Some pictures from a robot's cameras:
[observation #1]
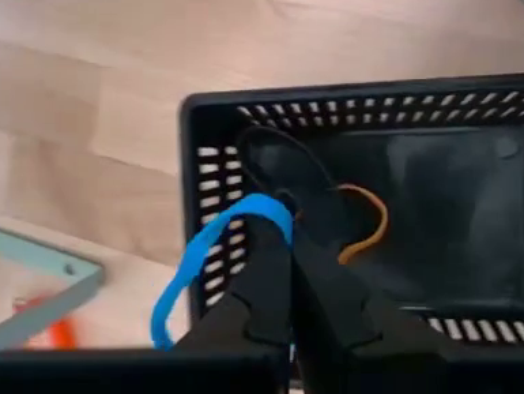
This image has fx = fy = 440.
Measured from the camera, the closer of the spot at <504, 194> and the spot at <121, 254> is the spot at <504, 194>.
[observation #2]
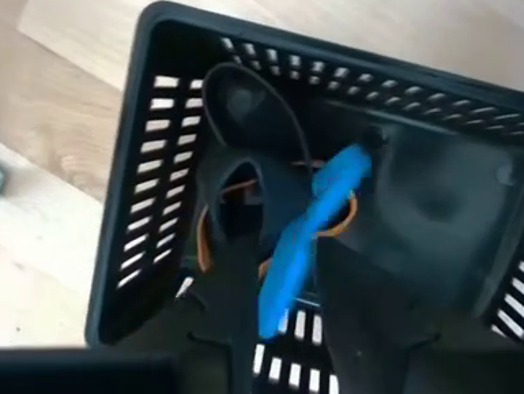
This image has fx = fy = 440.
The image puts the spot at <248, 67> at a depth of 0.153 m.
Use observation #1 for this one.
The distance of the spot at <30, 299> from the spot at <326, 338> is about 0.232 m.
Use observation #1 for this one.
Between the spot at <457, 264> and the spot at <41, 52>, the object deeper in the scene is the spot at <41, 52>.
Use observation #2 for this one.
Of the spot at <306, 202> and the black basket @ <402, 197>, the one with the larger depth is the black basket @ <402, 197>.
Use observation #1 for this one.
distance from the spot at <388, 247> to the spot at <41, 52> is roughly 0.207 m
